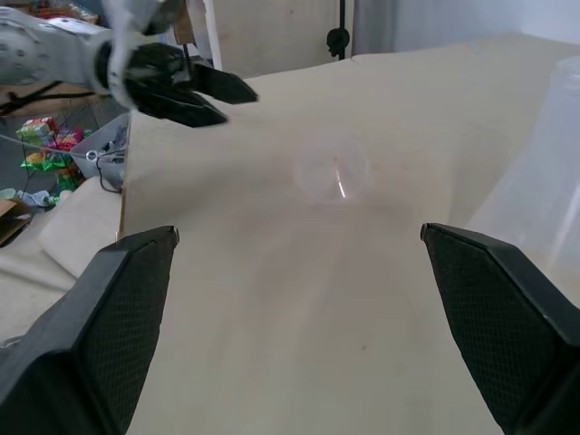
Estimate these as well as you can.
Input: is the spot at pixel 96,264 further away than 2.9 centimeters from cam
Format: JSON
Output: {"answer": true}
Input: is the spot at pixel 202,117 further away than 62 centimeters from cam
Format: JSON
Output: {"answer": false}
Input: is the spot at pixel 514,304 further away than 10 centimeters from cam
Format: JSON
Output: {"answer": false}
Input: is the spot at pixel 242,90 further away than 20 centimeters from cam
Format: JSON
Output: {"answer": true}
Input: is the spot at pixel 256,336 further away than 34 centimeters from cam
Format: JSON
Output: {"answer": false}
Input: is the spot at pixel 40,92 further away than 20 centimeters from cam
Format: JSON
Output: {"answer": true}
